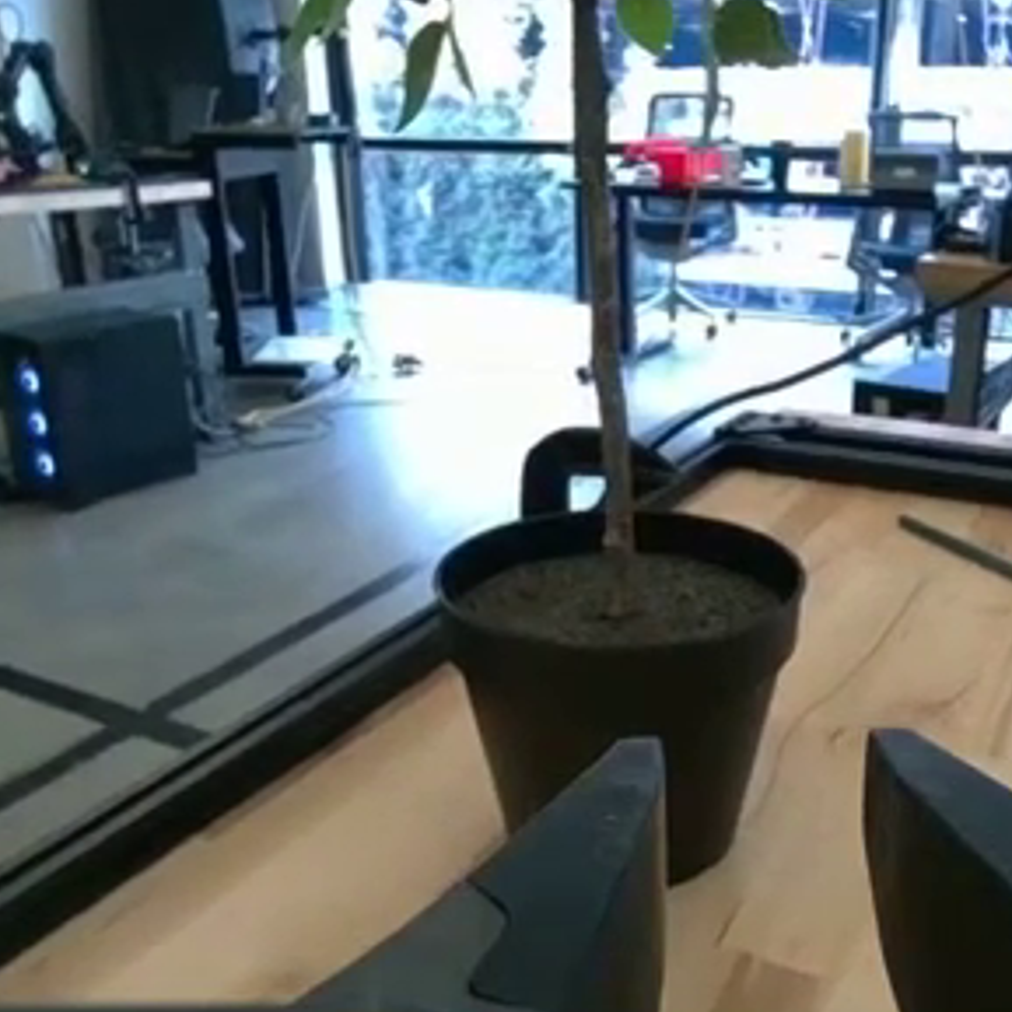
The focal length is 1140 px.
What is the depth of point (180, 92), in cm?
441.8
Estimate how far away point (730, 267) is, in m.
4.173
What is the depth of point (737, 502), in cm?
74.5
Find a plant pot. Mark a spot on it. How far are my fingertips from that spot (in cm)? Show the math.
Where the fingertips would meet: pixel (761, 785), depth ≈ 11.0 cm
Plant pot: pixel (618, 667), depth ≈ 32.3 cm
Forward = object depth - fingertip depth = 32.3 - 11.0 = 21.3 cm
Right of the fingertips ≈ -2.1 cm
Down from the fingertips ≈ 0.4 cm
Distance = √(forward² + right² + down²) = √(21.3² + (-2.1)² + 0.4²) = 21.4 cm
